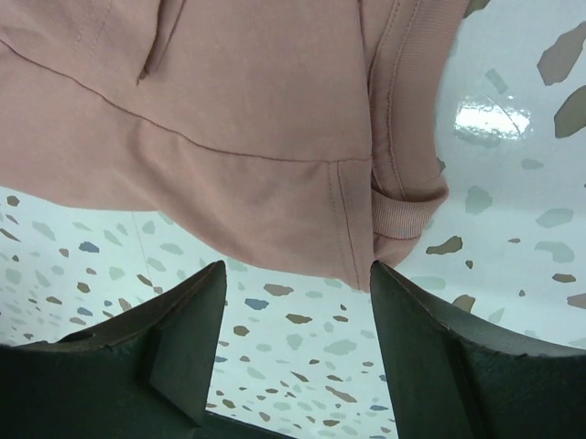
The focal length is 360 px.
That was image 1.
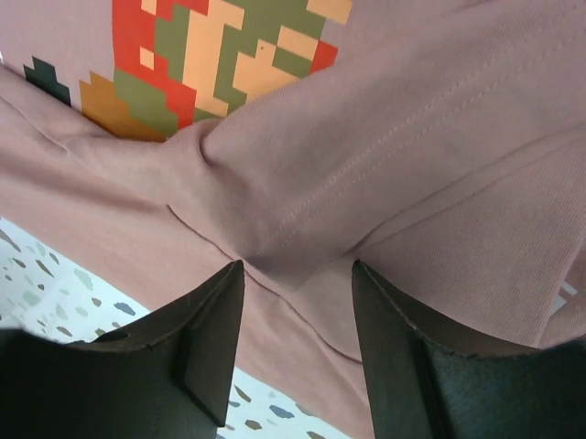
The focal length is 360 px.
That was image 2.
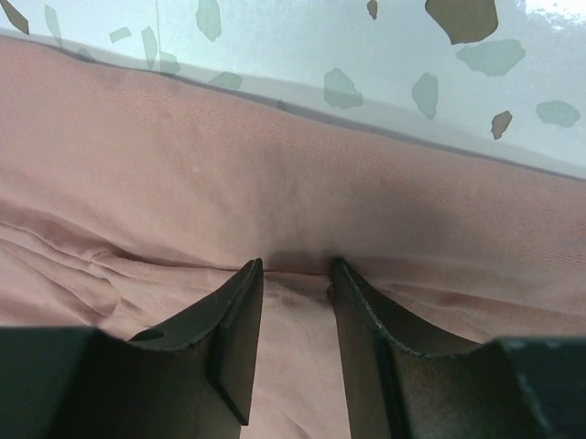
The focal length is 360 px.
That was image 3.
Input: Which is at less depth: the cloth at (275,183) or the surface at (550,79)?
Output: surface at (550,79)
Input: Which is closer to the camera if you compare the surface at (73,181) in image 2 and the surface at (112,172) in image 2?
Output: surface at (112,172) in image 2
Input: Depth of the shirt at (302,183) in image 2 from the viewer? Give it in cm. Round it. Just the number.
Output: 14
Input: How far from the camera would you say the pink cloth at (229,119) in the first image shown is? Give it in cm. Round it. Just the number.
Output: 16
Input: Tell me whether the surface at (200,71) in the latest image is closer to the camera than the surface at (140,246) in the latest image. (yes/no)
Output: Yes
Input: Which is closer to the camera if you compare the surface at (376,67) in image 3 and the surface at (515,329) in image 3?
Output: surface at (376,67) in image 3
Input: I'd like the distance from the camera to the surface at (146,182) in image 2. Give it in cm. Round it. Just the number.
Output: 16
